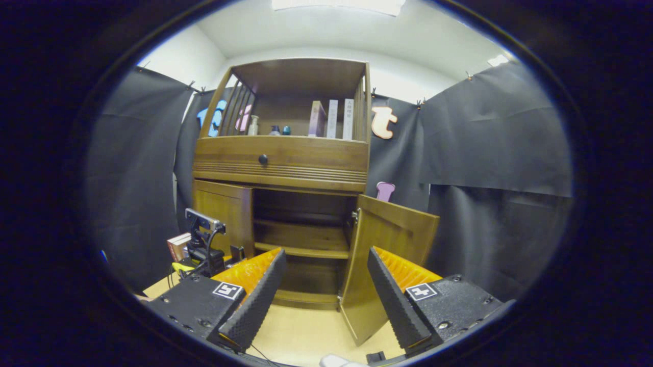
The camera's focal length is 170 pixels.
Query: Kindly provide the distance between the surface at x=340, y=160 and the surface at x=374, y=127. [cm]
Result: 71.7 cm
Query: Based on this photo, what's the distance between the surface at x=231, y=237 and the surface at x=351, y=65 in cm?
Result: 81.6 cm
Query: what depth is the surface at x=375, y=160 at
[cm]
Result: 97.5 cm
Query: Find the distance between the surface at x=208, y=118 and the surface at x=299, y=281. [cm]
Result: 86.7 cm
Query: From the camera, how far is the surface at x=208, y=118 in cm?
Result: 41.0 cm
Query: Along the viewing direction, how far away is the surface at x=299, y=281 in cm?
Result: 65.0 cm
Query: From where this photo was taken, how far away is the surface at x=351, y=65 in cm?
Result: 46.4 cm
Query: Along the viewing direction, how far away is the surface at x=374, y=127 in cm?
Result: 97.1 cm
